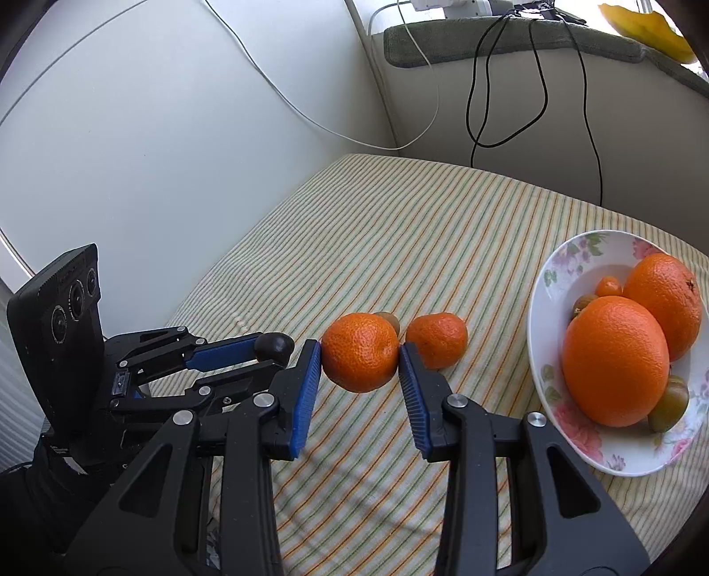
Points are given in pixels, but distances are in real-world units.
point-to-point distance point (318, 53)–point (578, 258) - 17.4 inches
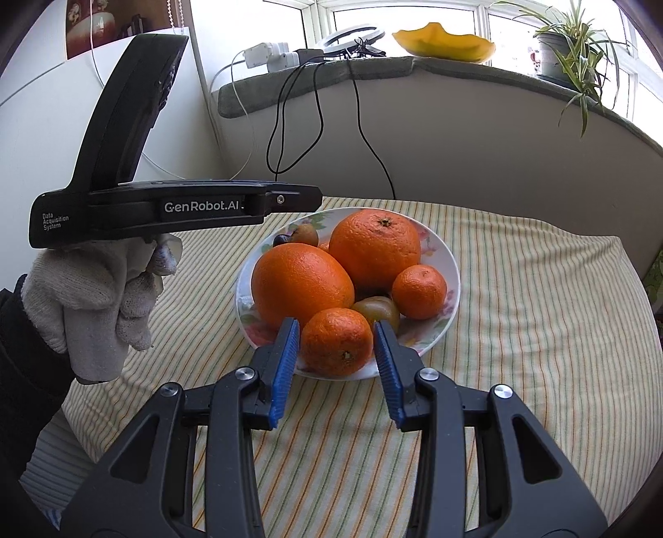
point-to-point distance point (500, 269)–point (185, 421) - 10.4 inches
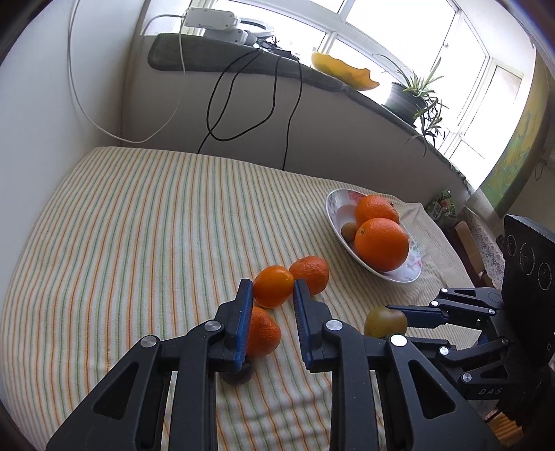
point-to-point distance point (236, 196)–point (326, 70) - 16.9 inches
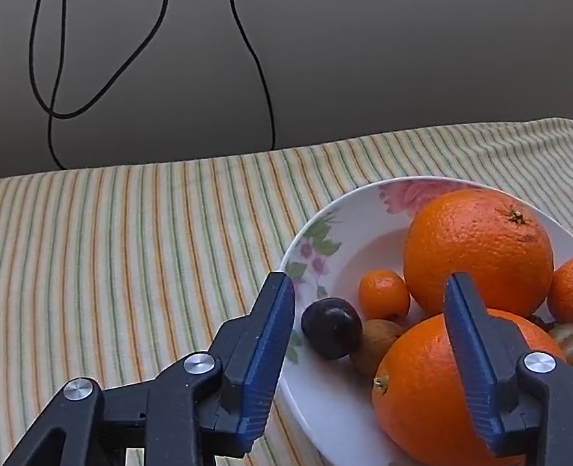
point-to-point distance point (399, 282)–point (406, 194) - 2.2 inches
